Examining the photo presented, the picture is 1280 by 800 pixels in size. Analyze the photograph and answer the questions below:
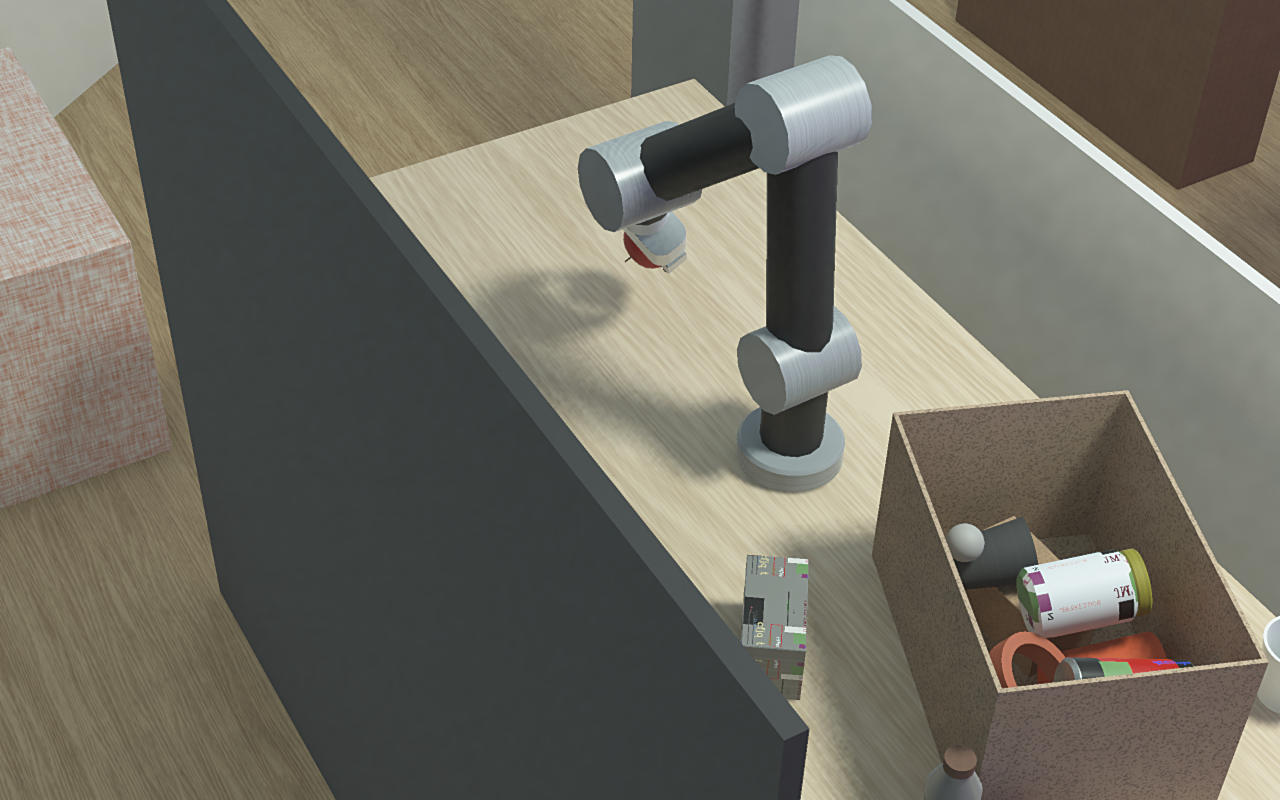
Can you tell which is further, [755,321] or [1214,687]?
[755,321]

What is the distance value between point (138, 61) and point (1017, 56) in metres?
2.436

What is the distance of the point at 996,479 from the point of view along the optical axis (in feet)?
6.866

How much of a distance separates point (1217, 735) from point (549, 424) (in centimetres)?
78.8

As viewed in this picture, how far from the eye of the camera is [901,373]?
2.384 metres

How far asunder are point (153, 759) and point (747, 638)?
1.207m

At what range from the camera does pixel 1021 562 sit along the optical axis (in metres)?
1.976

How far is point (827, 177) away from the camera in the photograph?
6.527ft

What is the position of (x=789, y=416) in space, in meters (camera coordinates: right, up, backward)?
(0.171, -0.019, -2.176)

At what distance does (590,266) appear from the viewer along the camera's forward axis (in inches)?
99.68

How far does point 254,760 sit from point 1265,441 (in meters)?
1.490

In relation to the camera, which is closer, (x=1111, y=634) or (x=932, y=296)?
(x=1111, y=634)

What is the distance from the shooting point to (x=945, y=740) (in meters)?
1.917

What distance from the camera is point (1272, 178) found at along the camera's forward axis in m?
3.932

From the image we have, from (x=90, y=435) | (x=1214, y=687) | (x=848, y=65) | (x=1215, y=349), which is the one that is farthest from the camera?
(x=90, y=435)

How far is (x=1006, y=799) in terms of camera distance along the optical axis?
184.5cm

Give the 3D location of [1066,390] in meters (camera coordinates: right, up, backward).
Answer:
(0.591, 0.013, -2.632)
